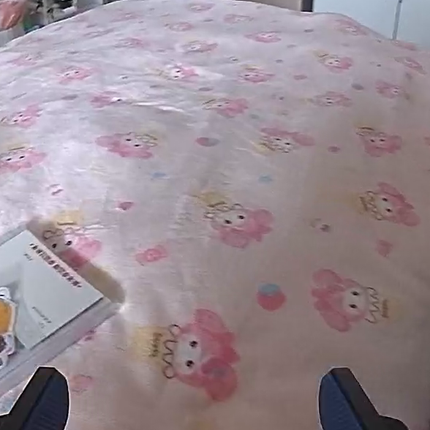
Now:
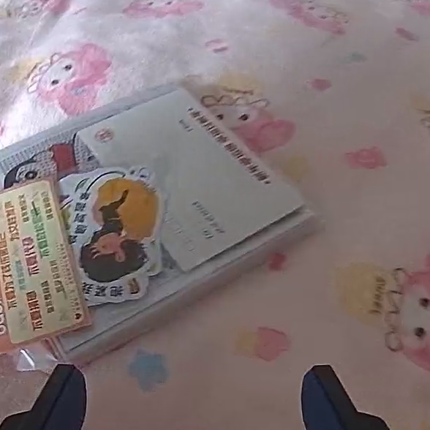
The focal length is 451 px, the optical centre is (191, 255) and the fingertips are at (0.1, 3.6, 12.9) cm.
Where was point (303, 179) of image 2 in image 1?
[105, 278]
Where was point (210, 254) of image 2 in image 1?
[43, 337]
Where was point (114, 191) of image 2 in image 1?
out of view
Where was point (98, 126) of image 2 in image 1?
out of view
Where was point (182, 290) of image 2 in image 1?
[27, 360]
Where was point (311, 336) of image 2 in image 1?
[108, 376]
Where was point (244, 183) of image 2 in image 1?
[64, 290]
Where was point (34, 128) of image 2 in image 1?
out of view
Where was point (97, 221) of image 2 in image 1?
out of view
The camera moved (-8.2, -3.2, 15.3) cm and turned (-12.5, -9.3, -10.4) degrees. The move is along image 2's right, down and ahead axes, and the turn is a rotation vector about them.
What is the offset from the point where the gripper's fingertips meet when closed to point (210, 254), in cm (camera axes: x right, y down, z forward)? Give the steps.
In image 1: (43, 337)
Lens distortion: too large to triangulate
Depth by eye ≈ 25.1 cm
Right of the camera = (x - centre x) × depth / focal length = (210 - 191) × 25.1 / 451 = 1.1 cm
Down from the camera = (y - centre y) × depth / focal length = (254 - 255) × 25.1 / 451 = -0.1 cm
From the fingertips = (right, down, depth) - fingertips = (1.1, -0.1, 25.1) - (0.1, 3.6, 12.9) = (1.0, -3.7, 12.2) cm
Between the fingers? no
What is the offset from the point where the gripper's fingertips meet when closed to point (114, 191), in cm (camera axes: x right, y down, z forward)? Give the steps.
In image 1: out of view, so can't triangulate
Depth by eye ≈ 27.3 cm
Right of the camera = (x - centre x) × depth / focal length = (114 - 191) × 27.3 / 451 = -4.7 cm
Down from the camera = (y - centre y) × depth / focal length = (191 - 255) × 27.3 / 451 = -3.9 cm
From the fingertips = (right, down, depth) - fingertips = (-4.7, -3.9, 27.3) - (0.1, 3.6, 12.9) = (-4.8, -7.5, 14.4) cm
Between the fingers? no
